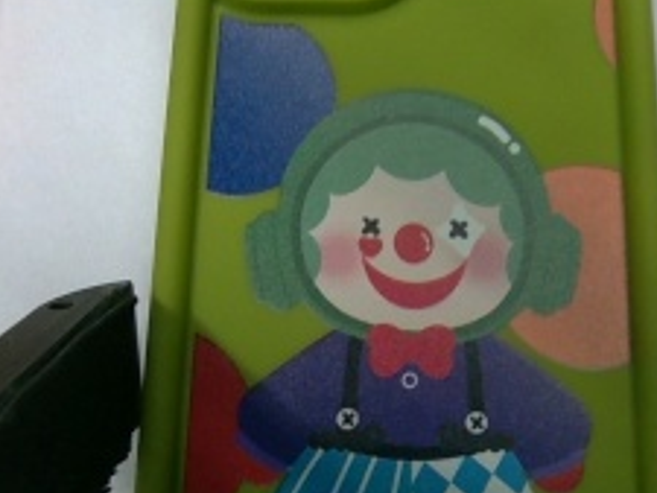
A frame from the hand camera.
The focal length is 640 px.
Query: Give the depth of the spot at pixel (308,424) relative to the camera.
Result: 89 mm
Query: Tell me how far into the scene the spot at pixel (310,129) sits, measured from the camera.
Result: 98 mm
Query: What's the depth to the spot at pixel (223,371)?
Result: 92 mm
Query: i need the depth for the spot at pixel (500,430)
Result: 86 mm
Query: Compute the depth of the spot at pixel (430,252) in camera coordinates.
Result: 91 mm
